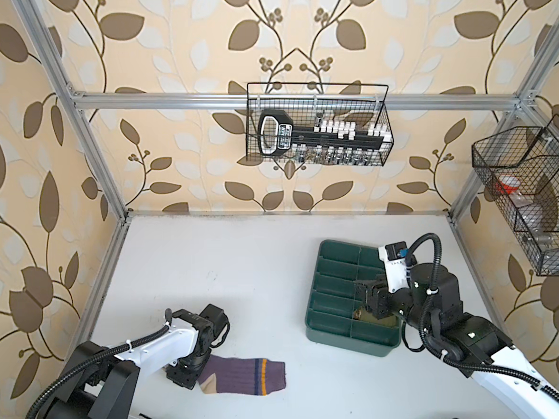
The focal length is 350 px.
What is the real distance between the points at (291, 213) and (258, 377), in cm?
60.9
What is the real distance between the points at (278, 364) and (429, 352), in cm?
41.6
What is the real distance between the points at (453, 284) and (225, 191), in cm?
81.8
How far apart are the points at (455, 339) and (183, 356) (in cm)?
44.1
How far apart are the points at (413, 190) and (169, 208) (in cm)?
85.0
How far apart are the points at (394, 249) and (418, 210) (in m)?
0.701
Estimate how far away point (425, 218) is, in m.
1.222
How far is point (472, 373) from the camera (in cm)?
50.5
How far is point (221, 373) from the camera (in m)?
0.864
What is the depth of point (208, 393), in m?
0.842
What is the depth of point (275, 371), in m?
0.870
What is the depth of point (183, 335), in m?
0.603
